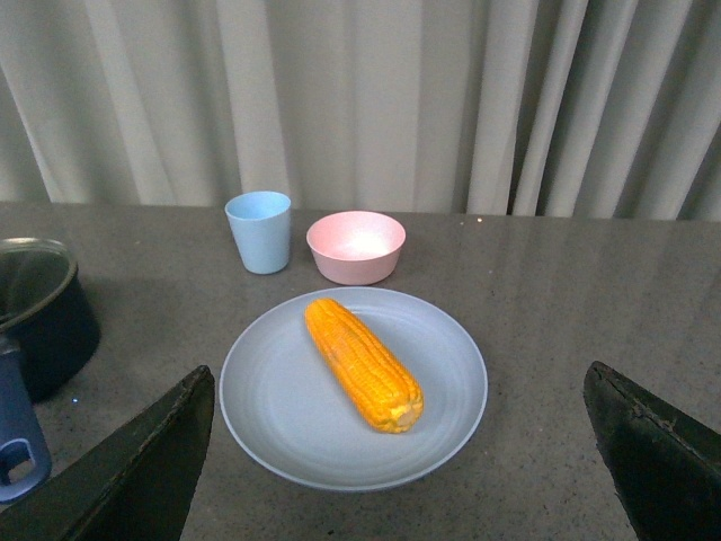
Which half of the picture would contain the part of the pot at column 49, row 324, left or right, after a flip that keeps the top and bottom edges where they are? right
In normalised coordinates running from -1 at the right edge to +1 at the left edge, is the pot at column 49, row 324's horizontal coordinate negative or positive? positive
